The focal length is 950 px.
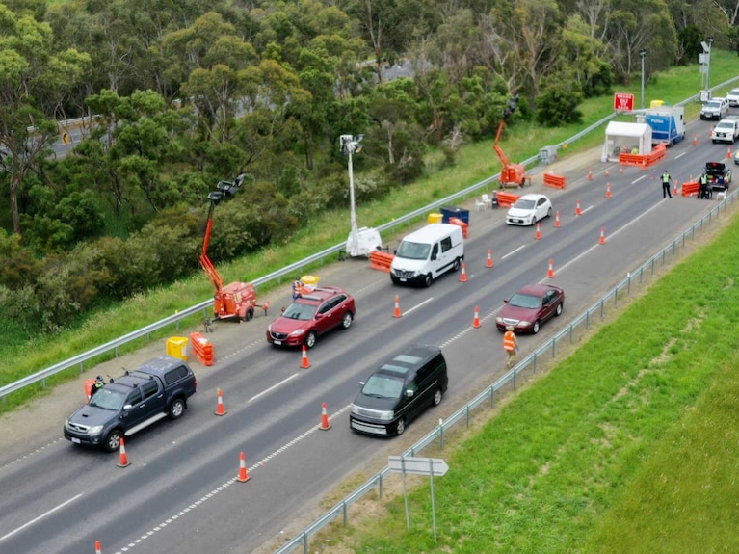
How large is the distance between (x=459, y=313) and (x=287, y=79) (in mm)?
28465

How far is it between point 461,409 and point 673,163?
36695mm

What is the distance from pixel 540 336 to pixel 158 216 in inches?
916

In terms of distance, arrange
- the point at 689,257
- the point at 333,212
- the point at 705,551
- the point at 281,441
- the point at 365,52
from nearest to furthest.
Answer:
the point at 705,551, the point at 281,441, the point at 689,257, the point at 333,212, the point at 365,52

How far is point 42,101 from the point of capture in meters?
58.5

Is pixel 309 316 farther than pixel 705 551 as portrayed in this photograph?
Yes

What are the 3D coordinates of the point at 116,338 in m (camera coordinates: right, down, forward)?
(-8.95, 2.18, 33.61)

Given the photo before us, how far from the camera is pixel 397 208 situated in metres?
50.3

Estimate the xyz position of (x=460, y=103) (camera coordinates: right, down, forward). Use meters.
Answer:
(6.71, -12.86, 70.66)

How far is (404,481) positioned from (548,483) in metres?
4.51

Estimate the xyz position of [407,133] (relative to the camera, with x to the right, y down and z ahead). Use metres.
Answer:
(2.45, -9.34, 62.01)

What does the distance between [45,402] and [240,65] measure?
3528cm

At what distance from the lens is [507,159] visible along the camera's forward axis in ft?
185

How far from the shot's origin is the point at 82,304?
1604 inches

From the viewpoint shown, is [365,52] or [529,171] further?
[365,52]

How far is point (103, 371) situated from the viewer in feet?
102

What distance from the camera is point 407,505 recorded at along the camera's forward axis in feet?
71.0

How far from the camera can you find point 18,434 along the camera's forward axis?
27.3 m

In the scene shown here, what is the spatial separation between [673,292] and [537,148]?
2881cm

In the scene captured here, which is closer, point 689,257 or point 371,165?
point 689,257

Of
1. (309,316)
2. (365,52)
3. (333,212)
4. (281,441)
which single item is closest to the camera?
(281,441)

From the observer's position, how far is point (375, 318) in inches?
1378

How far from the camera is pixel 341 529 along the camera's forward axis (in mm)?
21684
